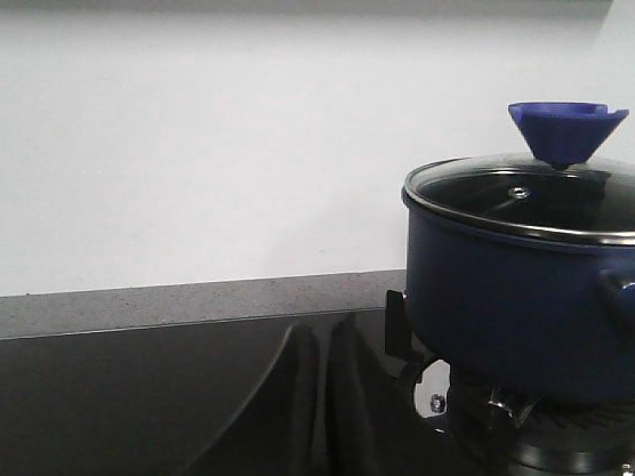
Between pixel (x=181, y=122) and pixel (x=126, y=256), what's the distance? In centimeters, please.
14.3 cm
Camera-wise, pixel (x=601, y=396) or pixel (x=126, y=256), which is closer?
pixel (x=601, y=396)
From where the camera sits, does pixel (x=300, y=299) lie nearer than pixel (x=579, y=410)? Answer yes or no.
no
